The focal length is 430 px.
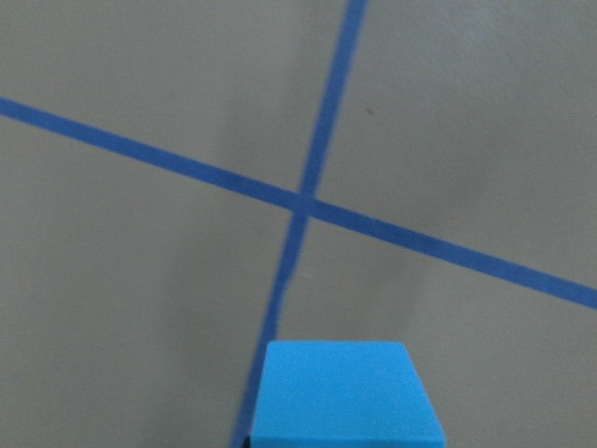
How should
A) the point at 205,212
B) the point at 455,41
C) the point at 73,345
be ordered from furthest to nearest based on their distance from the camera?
the point at 73,345 → the point at 205,212 → the point at 455,41

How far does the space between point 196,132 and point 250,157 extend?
3.4cm

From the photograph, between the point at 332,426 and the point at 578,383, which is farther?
the point at 578,383

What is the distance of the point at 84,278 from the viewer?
263 millimetres

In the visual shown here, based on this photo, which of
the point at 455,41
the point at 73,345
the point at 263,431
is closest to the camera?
the point at 263,431

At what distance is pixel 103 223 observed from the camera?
25.7cm

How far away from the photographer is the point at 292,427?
10.3 centimetres

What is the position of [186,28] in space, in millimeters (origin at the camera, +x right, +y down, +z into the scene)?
(-61, -107, 235)

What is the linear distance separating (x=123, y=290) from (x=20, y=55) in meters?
0.15

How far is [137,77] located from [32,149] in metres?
0.08

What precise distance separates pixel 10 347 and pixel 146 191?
0.14 meters

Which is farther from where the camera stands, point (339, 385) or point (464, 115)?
point (464, 115)

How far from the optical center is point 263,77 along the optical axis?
23.3 centimetres

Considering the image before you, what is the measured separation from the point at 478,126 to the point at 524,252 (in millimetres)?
70

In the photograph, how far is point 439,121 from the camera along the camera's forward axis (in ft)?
0.73

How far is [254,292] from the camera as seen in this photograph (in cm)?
25.0

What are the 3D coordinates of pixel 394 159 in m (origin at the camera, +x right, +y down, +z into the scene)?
(0.051, -0.034, 0.229)

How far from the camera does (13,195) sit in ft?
0.86

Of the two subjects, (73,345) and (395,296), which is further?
(73,345)

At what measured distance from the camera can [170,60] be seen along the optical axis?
0.783ft

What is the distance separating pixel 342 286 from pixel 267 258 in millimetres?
46

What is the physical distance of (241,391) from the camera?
259mm

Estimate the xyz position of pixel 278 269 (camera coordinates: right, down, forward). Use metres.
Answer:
(-0.011, 0.026, 0.246)
